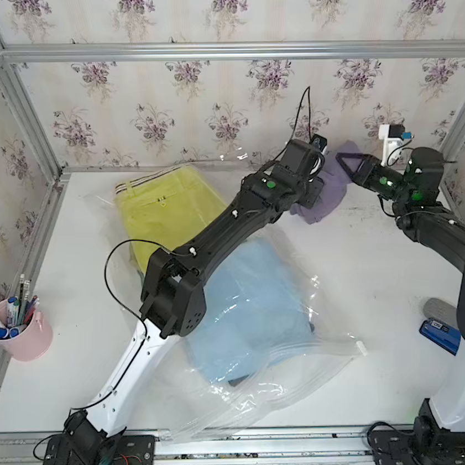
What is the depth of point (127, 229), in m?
1.007
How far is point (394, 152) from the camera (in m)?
0.809
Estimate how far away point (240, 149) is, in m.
1.204
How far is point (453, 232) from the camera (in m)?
0.633
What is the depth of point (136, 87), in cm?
106.3
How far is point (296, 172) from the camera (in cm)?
73.9
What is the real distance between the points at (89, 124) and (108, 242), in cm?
37.0
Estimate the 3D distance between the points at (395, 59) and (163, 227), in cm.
72.0
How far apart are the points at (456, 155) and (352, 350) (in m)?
0.734
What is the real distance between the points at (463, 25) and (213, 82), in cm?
61.2
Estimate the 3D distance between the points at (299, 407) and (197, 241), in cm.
43.2
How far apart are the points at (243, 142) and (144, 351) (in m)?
0.723
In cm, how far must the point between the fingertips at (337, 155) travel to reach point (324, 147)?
8.0
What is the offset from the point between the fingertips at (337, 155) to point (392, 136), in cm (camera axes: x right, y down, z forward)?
9.8, -3.0, -6.9
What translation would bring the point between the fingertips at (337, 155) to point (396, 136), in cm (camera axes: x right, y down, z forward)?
10.2, -2.9, -7.5
